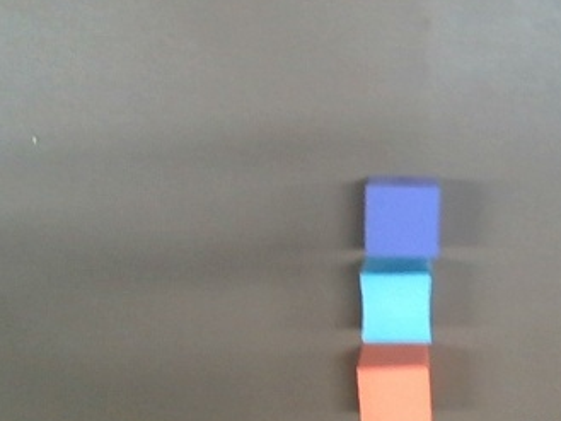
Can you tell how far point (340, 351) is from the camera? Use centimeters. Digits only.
64.5
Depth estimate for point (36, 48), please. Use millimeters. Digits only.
644
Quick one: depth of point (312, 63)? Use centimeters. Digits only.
59.2
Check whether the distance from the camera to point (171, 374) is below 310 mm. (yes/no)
No
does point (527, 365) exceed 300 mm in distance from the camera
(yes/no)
Yes
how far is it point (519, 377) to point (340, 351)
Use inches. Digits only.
6.9
